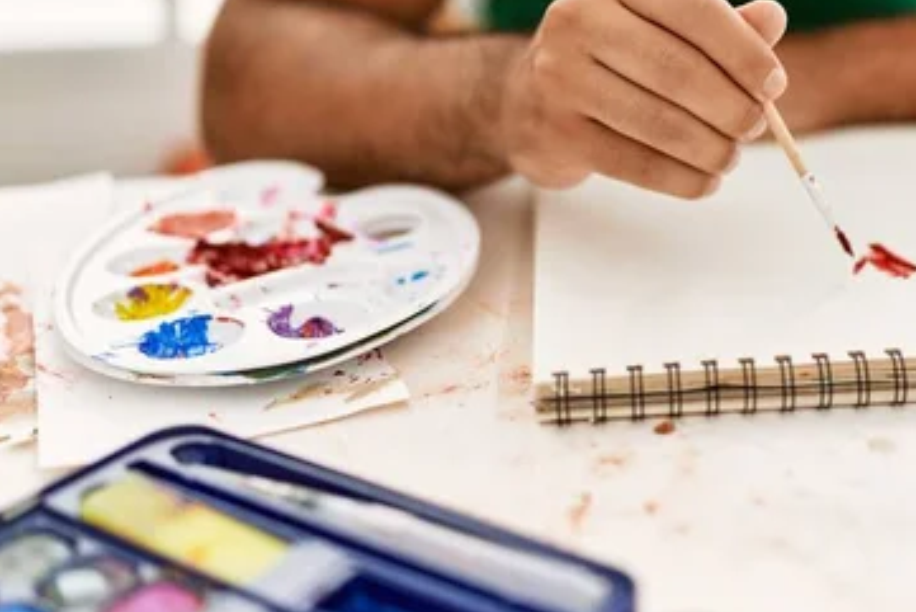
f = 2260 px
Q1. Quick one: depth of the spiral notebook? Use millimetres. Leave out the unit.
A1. 833

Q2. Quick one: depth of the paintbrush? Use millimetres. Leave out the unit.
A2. 846

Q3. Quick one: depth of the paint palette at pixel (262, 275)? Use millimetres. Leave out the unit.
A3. 867

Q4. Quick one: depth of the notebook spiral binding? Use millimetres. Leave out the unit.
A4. 782

